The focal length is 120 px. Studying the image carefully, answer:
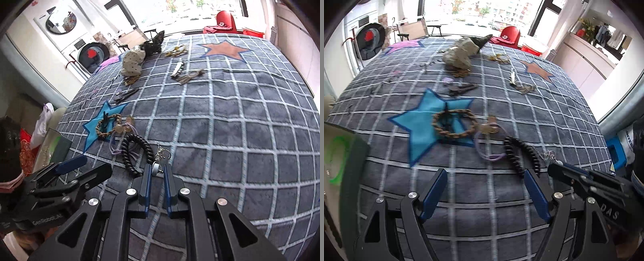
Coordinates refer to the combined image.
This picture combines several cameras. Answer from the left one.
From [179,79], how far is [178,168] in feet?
0.520

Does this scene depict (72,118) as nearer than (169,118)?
No

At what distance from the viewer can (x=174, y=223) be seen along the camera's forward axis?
0.104 m

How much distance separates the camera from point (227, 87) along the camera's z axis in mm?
158

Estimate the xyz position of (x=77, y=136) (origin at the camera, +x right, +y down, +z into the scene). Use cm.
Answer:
(-19.2, -0.2, 25.3)

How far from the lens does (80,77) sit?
104.0cm

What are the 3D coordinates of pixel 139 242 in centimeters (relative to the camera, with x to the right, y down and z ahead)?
(-2.0, 12.2, 10.2)

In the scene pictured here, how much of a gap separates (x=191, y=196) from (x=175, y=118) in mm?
114

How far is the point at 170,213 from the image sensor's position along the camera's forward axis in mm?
66

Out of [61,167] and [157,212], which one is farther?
[61,167]

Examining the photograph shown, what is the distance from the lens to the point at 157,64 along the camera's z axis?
26.7 cm

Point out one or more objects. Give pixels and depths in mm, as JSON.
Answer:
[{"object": "silver trinket", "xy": [159, 167], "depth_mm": 129}]

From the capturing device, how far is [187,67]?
21.7cm

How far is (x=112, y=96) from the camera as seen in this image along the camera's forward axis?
0.269 meters

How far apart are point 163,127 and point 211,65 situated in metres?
0.163

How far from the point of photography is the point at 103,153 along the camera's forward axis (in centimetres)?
18.9

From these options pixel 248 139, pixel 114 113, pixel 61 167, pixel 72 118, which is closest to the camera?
pixel 248 139

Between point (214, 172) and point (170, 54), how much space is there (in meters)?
0.294
